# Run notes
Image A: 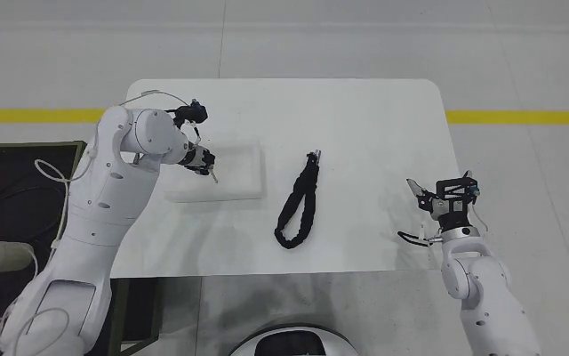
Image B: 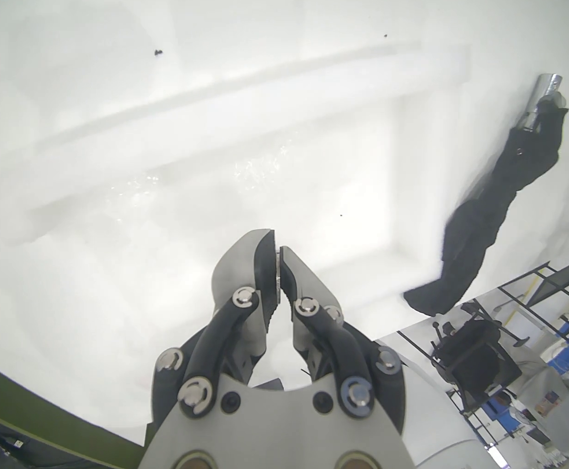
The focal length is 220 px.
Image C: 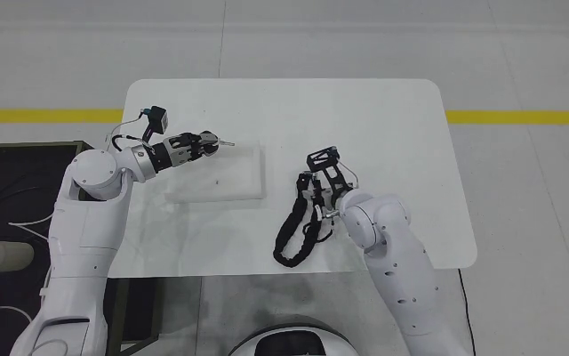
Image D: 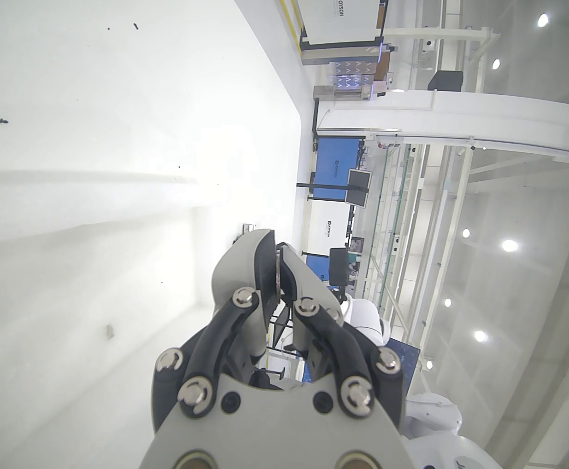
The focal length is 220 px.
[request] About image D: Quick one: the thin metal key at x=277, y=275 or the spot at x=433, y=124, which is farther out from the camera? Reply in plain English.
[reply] Looks like the spot at x=433, y=124.
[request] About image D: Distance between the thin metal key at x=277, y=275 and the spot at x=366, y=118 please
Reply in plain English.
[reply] Estimated: 447.5 cm.
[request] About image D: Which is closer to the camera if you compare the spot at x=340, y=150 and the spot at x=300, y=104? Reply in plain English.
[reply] It looks like the spot at x=300, y=104 is nearer.
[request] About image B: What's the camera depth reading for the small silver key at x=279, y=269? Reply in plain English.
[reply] It's roughly 12.2 cm from the lens.
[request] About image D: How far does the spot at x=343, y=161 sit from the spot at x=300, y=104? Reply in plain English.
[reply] That's roughly 131.0 cm.
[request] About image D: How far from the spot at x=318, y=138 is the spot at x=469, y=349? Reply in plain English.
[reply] Around 493.8 cm.
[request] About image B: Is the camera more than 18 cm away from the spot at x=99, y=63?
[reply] No.
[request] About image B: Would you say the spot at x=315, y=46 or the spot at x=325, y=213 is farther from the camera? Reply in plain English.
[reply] the spot at x=325, y=213
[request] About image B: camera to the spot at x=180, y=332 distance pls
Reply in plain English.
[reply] It's 20.4 cm away.
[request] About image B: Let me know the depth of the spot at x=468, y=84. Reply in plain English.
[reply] About 17.0 cm from the camera.
